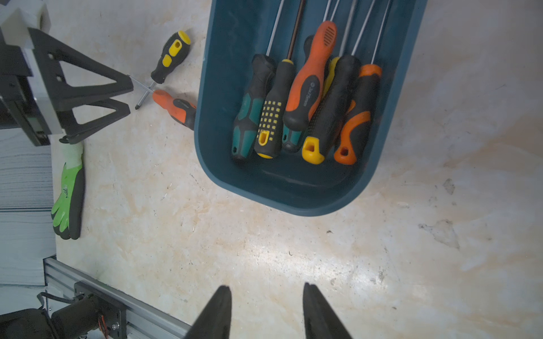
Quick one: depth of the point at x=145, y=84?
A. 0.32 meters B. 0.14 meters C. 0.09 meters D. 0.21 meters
A
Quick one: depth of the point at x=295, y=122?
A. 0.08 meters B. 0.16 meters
B
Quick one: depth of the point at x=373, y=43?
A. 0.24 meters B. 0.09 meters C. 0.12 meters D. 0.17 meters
D
